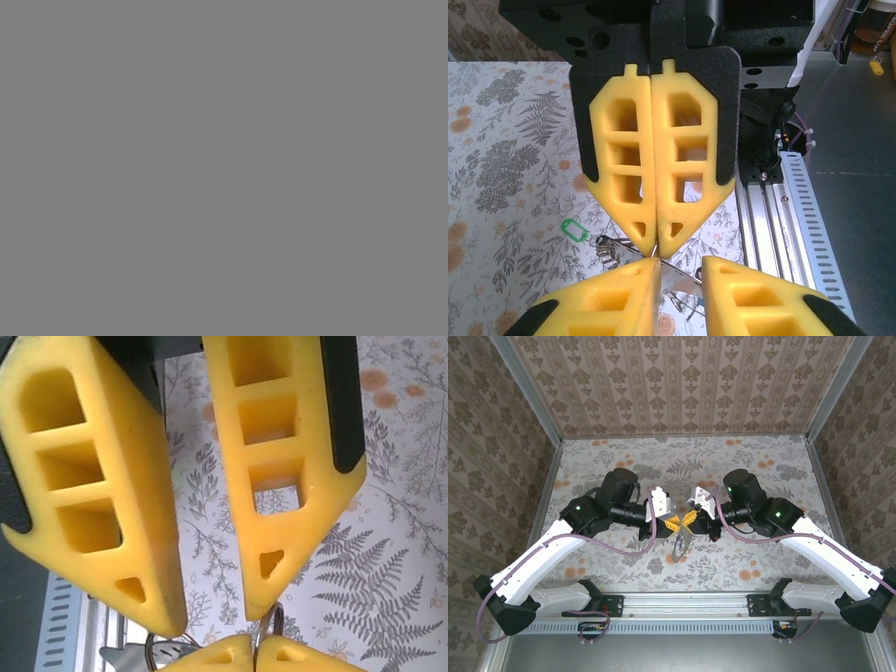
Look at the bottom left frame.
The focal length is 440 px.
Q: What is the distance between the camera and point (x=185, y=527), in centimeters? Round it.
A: Roughly 48cm.
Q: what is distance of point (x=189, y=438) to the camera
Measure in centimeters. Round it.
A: Point (x=189, y=438) sits about 55cm away.
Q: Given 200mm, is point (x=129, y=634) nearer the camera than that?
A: no
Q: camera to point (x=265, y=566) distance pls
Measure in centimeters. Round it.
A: 9cm.
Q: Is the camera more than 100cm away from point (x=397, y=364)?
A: no
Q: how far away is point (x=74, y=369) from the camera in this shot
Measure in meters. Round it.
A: 0.08m, roughly.
